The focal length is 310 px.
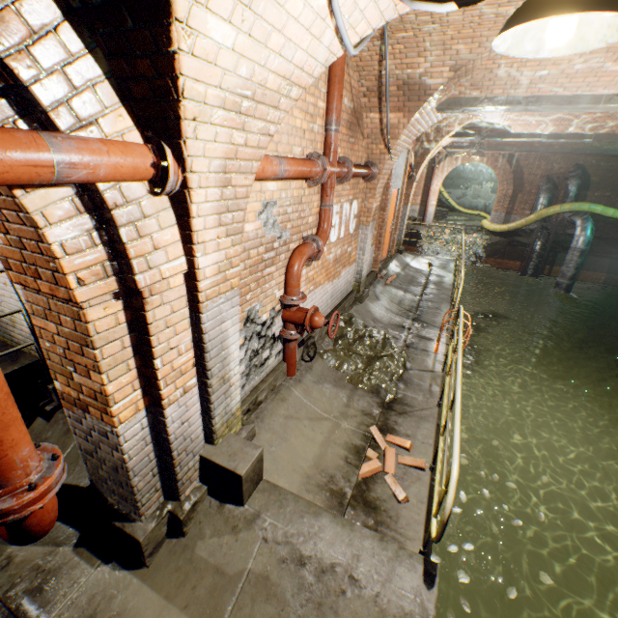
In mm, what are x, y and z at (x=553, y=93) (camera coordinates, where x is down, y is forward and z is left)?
(-3214, 4602, -3645)

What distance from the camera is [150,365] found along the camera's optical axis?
227cm

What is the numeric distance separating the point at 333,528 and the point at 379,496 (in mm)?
806

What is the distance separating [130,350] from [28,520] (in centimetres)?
101

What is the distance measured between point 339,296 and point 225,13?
5.25 m

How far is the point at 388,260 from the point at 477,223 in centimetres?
1740

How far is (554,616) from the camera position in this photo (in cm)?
673

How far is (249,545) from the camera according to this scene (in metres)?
2.74

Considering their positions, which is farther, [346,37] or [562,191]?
[562,191]

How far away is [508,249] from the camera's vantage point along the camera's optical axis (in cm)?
1634

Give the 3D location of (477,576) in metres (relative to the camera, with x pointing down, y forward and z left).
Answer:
(6.13, 7.07, -3.85)

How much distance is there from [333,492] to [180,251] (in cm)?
287

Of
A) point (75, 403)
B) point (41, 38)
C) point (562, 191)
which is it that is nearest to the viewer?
point (41, 38)

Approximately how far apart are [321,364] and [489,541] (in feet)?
23.5

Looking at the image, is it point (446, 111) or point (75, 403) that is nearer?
point (75, 403)

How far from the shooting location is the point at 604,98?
445 centimetres

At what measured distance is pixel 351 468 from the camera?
3.58 meters

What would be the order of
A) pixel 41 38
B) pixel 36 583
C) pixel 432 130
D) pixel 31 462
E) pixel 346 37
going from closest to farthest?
pixel 41 38
pixel 31 462
pixel 346 37
pixel 36 583
pixel 432 130

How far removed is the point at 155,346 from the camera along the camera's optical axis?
219cm

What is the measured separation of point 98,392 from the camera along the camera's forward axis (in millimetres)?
2141

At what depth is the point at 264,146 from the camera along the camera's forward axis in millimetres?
2324

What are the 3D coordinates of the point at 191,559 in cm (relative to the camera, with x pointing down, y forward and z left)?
(222, 273, 104)

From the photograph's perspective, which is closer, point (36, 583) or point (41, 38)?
point (41, 38)
